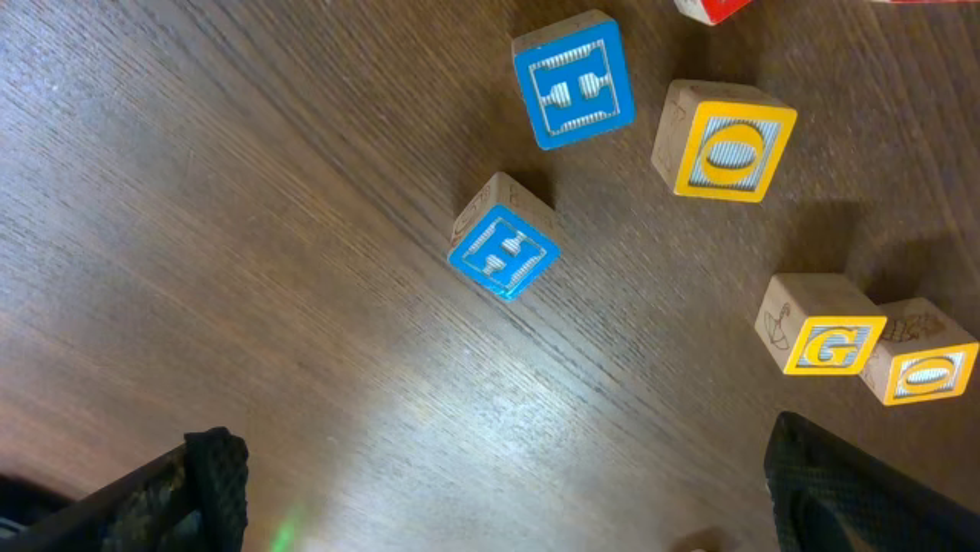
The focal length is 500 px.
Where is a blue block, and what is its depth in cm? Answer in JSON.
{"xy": [506, 252], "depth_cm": 17.5}
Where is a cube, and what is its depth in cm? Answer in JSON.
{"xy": [818, 321], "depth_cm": 18.7}
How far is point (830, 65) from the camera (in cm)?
16.5
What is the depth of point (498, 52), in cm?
16.8
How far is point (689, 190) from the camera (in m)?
0.16
